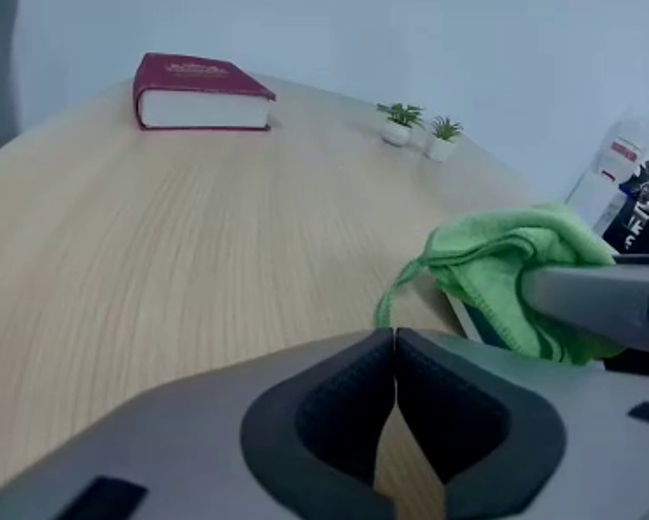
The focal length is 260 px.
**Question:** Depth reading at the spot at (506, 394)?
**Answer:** about 5.5 cm

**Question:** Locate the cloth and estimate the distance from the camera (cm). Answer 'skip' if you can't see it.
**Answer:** (501, 267), 12.3 cm

